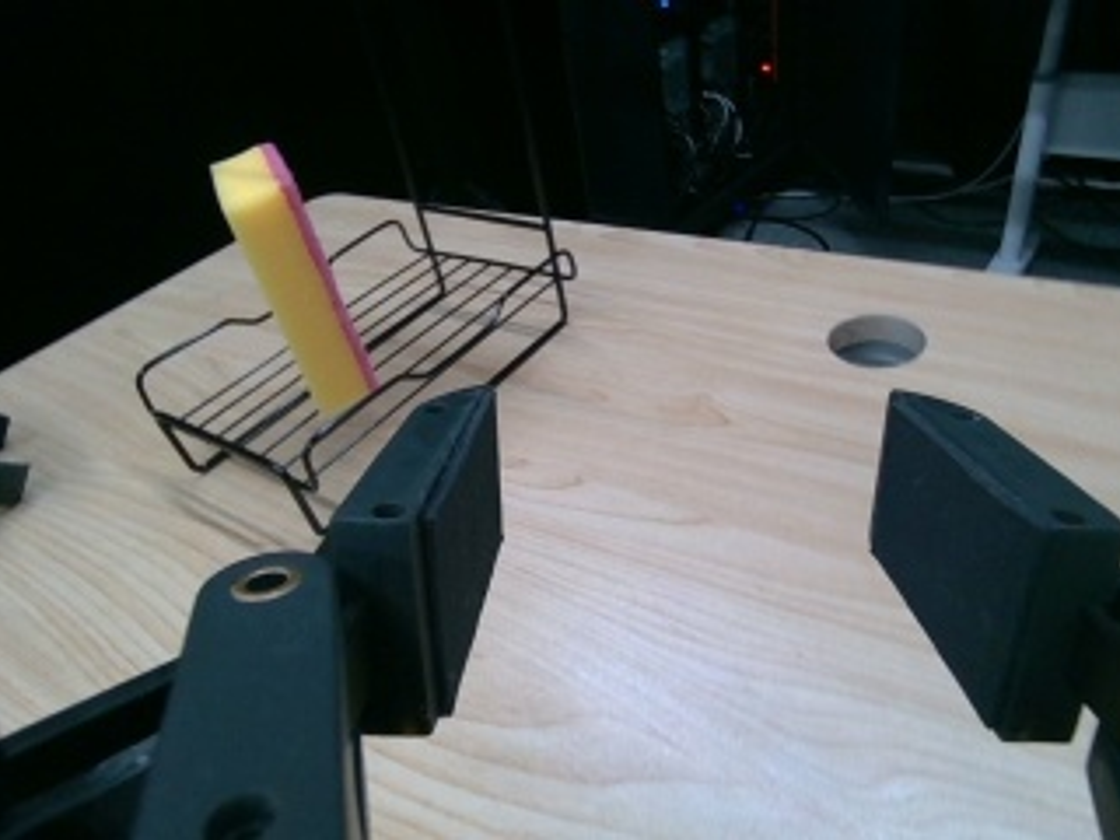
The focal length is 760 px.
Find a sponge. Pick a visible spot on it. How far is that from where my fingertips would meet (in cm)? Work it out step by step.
Where the fingertips would meet: at (685, 464), depth ≈ 11.2 cm
Sponge: at (257, 194), depth ≈ 30.6 cm
Forward = object depth − fingertip depth = 30.6 − 11.2 = 19.4 cm
Right of the fingertips ≈ -15.7 cm
Down from the fingertips ≈ -9.8 cm
Total distance = √(forward² + right² + down²) = √(19.4² + (-15.7)² + (-9.8)²) = 26.8 cm
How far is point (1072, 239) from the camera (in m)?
1.677
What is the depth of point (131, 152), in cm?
91.6
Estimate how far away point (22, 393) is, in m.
0.508
